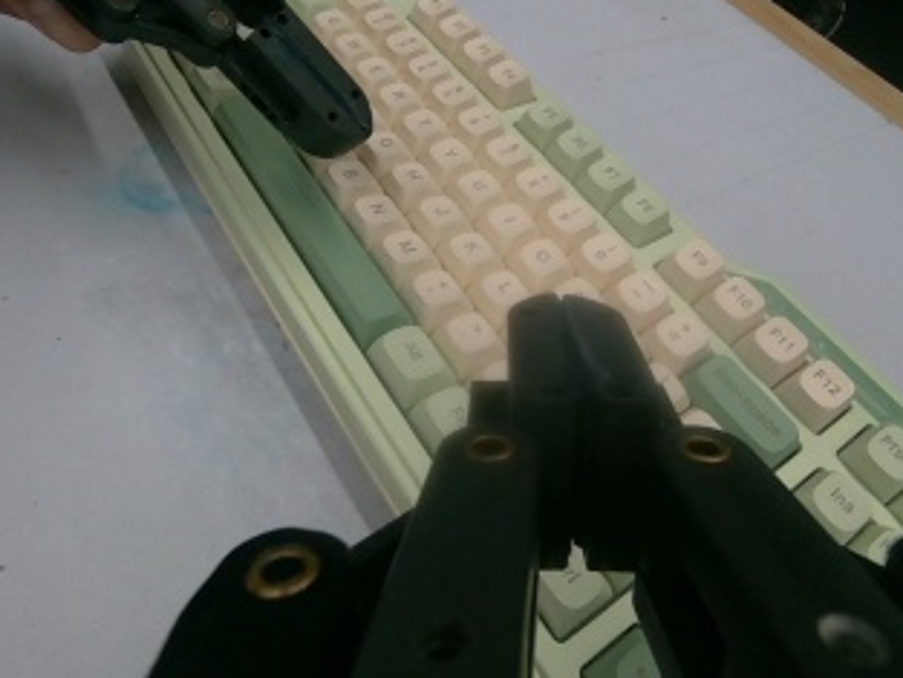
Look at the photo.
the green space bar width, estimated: 0.7in
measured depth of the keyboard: 8.6in
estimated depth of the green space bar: 7.3in
